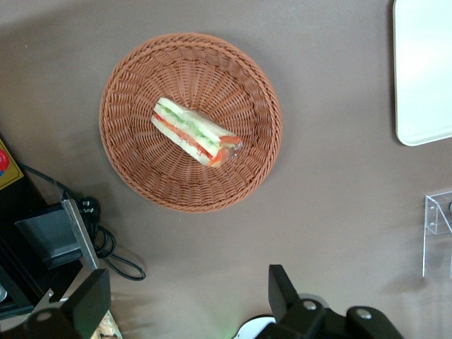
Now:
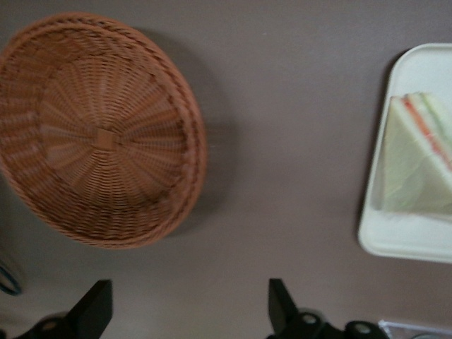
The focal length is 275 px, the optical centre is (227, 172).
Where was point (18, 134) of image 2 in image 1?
[124, 146]
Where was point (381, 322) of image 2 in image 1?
[427, 196]
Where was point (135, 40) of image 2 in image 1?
[210, 42]
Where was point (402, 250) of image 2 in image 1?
[429, 136]
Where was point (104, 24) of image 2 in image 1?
[184, 37]
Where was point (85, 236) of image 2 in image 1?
[199, 206]
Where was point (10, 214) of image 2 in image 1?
[122, 216]
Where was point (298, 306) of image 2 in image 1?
[364, 207]
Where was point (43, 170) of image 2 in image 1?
[147, 169]
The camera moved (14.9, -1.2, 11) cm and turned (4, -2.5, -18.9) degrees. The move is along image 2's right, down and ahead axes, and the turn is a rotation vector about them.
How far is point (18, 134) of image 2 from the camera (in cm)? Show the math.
Match in image 1: (124, 146)
Lens distortion: small
With the camera's turn undone = (124, 146) rotated by (-4, 2.5, 18.9) degrees = (149, 136)
Parallax in x = 149 − 18 = 131 px
Pixels from centre = 149 − 227 = -78 px
Depth = (focal length × move right − pixels from centre × move ahead) / parallax = (275 × 14.9 − (-78) × 11) / 131 = (4097.5 − (-858)) / 131 = 4955.5 / 131 = 37.8 cm
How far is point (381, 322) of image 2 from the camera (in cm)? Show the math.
Match in image 1: (427, 196)
Lens distortion: small
With the camera's turn undone = (427, 196) rotated by (-4, 2.5, 18.9) degrees = (426, 285)
Parallax in x = 426 − 381 = 45 px
Pixels from centre = 426 − 227 = 199 px
Depth = (focal length × move right − pixels from centre × move ahead) / parallax = (275 × 14.9 − 199 × 11) / 45 = (4097.5 − 2189) / 45 = 1908.5 / 45 = 42.4 cm
